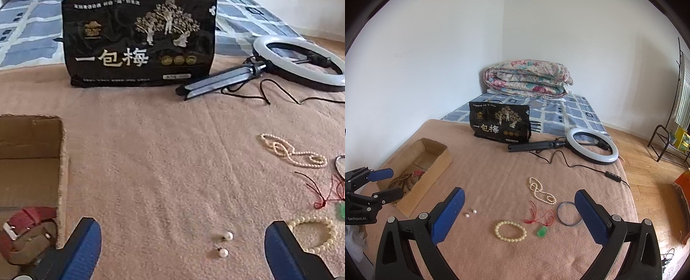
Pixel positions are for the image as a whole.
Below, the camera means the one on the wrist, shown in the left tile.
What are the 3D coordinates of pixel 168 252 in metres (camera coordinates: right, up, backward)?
(-0.004, -0.107, -0.269)

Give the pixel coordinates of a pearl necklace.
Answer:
[292,150]

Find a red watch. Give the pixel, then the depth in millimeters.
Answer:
(25, 231), 208 millimeters

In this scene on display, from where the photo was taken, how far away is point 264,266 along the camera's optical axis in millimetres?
262

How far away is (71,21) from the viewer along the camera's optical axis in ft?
1.31

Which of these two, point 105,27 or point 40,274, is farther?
point 105,27

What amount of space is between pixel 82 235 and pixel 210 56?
41.0 cm

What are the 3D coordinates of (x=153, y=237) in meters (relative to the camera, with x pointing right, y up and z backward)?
(-0.019, -0.096, -0.281)

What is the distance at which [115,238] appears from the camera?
0.28m

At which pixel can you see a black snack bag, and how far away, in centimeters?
(139, 41), 43.5 centimeters

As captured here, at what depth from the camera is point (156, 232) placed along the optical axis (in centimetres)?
28.5

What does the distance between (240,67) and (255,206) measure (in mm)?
288

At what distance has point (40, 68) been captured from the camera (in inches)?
19.41

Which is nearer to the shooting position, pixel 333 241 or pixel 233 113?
pixel 333 241

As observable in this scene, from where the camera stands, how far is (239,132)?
0.42 meters

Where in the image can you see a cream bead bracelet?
(315, 237)

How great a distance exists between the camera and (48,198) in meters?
0.29

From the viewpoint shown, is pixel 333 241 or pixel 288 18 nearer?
pixel 333 241

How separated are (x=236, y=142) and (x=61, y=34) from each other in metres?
0.50

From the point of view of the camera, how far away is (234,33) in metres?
0.77

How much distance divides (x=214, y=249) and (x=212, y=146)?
0.15 meters
